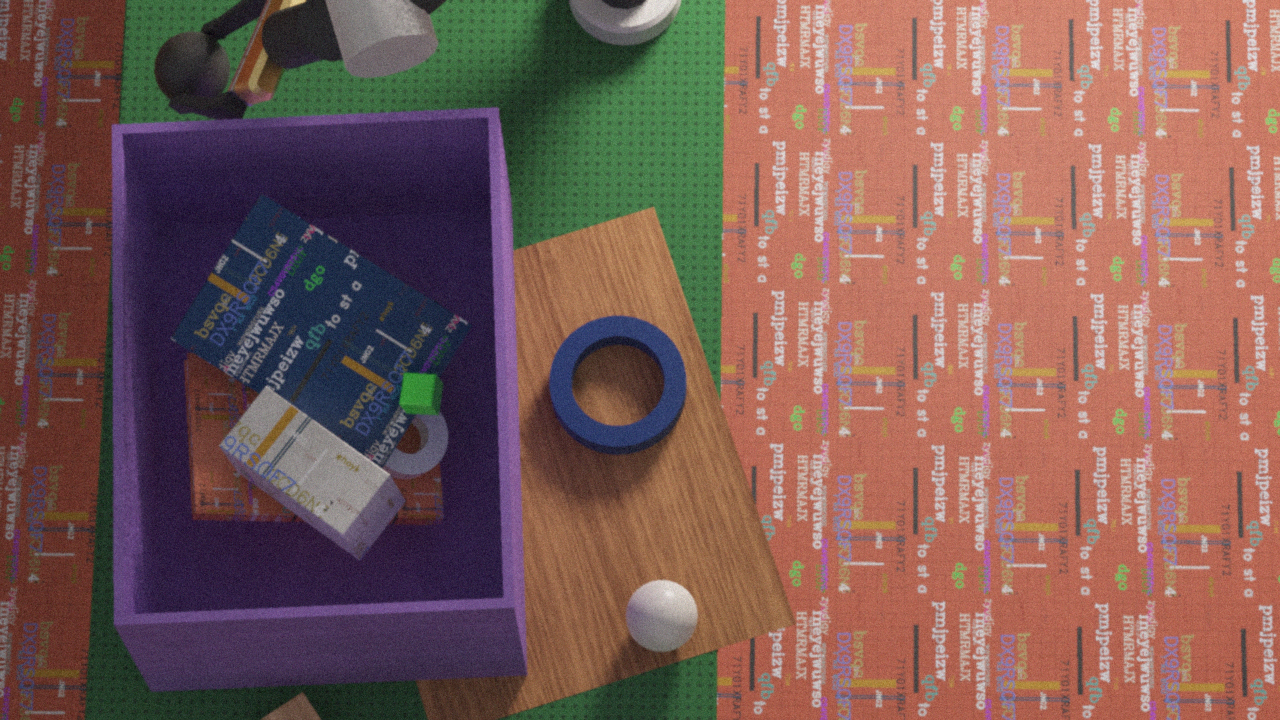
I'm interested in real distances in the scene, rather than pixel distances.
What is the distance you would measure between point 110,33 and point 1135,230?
104.5cm

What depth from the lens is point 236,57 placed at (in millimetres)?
3606

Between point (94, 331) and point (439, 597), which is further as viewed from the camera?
point (94, 331)

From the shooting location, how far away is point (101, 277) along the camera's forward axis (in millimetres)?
4273

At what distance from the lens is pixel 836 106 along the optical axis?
431.1 cm

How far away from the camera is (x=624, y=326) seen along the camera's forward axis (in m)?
3.502

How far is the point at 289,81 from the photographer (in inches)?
141.67

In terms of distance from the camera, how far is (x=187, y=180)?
3458 mm

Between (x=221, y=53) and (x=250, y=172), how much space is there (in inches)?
4.24

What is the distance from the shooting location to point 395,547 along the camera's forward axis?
3472mm

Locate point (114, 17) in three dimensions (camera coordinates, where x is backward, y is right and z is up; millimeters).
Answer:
(-4356, -530, 345)

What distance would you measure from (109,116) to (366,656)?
3.676ft

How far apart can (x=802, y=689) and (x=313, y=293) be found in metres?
0.952

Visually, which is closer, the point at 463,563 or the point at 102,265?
the point at 463,563

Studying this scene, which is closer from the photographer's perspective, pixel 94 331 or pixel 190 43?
pixel 190 43

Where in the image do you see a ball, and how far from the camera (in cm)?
[192,66], 346.6 cm

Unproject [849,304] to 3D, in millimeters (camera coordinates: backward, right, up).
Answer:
(-4249, 206, 55)

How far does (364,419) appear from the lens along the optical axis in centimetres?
337.2
